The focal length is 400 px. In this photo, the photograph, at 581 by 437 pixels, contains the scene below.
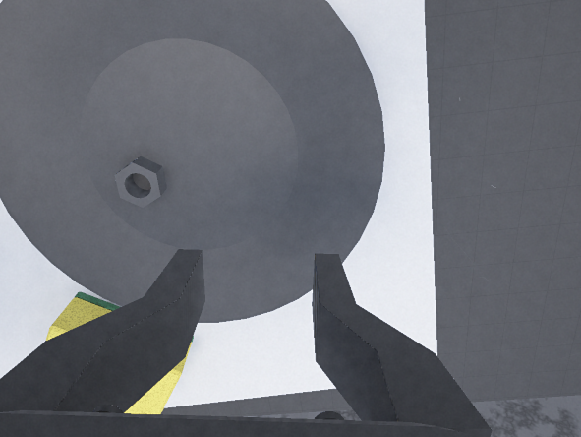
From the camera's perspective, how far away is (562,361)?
0.328 metres

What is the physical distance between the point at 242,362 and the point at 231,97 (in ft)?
0.701

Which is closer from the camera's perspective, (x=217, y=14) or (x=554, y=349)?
(x=217, y=14)

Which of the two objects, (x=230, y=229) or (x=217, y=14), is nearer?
(x=217, y=14)

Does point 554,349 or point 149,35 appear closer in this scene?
point 149,35

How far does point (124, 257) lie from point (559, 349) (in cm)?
34.1

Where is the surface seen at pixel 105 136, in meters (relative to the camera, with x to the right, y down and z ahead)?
(-0.114, -0.050, 0.248)

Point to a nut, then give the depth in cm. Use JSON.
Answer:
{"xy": [133, 189], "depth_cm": 25.5}

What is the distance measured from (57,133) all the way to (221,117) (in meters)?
0.100

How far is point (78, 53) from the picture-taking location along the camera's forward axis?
0.222 m

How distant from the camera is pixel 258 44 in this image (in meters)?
0.219

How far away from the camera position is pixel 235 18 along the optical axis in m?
0.212

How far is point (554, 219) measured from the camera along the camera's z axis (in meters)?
0.272

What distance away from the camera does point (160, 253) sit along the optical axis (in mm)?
281

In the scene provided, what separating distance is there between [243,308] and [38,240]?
141 mm

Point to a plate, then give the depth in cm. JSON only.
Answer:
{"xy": [194, 106], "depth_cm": 23.9}

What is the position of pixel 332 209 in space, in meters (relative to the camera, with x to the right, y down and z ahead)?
(0.027, -0.006, 0.256)

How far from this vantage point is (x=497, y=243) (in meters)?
0.281

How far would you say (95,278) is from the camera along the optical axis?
0.277 meters
